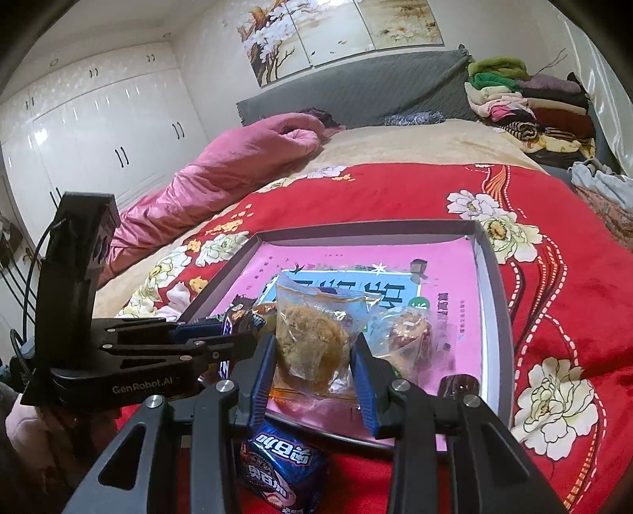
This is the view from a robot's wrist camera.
<question>How far off is the spot at (226,137) from whoever took this picture in cm? Use a full sentence.</question>
<answer>In camera coordinates, the spot at (226,137) has a depth of 71.8 cm.</answer>
<question>what depth is the spot at (492,278) at
Measure in cm. Use a full sentence.</question>
<answer>From where the picture was taken, the spot at (492,278) is about 16.7 cm away.</answer>
<question>What's the distance to the spot at (314,453) from the camera position in cm? Use a full sentence.</question>
<answer>Relative to the camera, the spot at (314,453) sits at a depth of 11.3 cm.</answer>
<question>Does the spot at (292,219) or the spot at (179,185) sit farther from the camera? Use a full sentence.</question>
<answer>Looking at the spot at (292,219) and the spot at (179,185), the one further back is the spot at (179,185).</answer>
<question>Check: the spot at (361,131) nearer than 60 cm to camera?</question>
<answer>No</answer>
<question>What is the true 3D distance from the spot at (314,453) to the spot at (292,219) in cm? Use a full sentence.</question>
<answer>The distance of the spot at (314,453) from the spot at (292,219) is about 38.5 cm.</answer>
<question>Need depth of the spot at (349,250) from the camera. Measure in cm. Use a full sentence.</question>
<answer>The spot at (349,250) has a depth from the camera of 29.6 cm.</answer>
